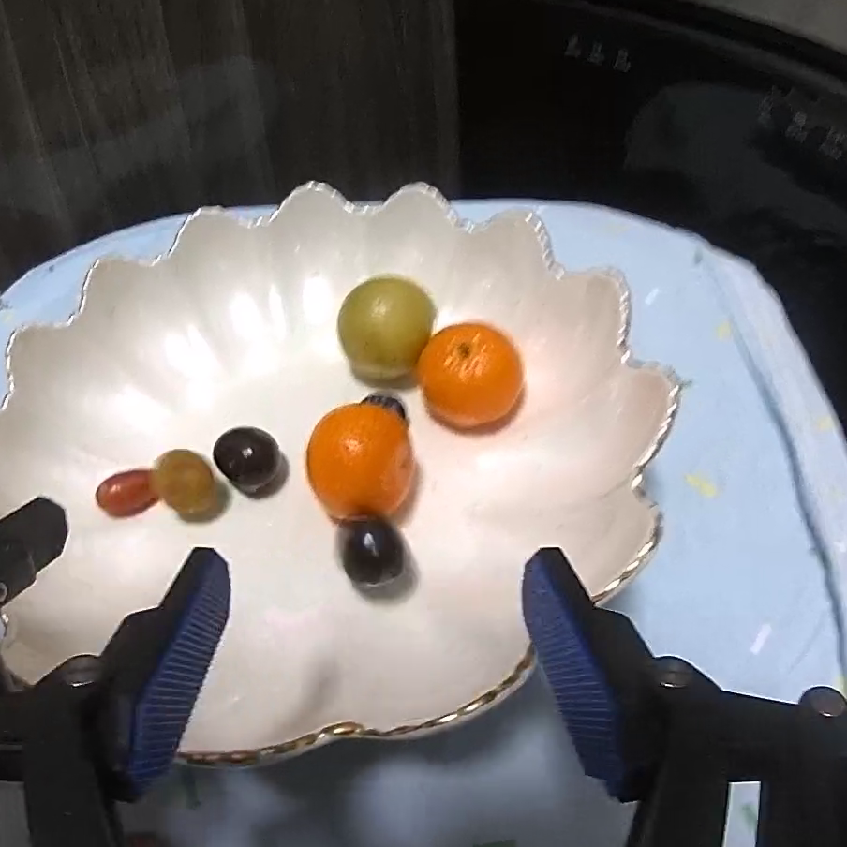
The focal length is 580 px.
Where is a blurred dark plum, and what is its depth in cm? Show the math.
Location: (372, 553)
Edge pixels: (363, 518), (383, 587)
Apparent span = √((383 − 363)² + (587 − 518)²) = 72 px
Real span ≈ 2.6 cm
Distance from the camera = focal length × real span ÷ apparent span = 580 × 2.6 ÷ 72 = 20.9 cm
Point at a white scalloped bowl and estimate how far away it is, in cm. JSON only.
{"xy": [143, 365], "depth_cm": 29.1}
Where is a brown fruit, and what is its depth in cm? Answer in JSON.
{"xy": [185, 480], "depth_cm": 22.5}
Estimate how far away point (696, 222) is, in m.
0.41
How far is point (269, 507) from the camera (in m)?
0.24
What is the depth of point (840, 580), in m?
0.17
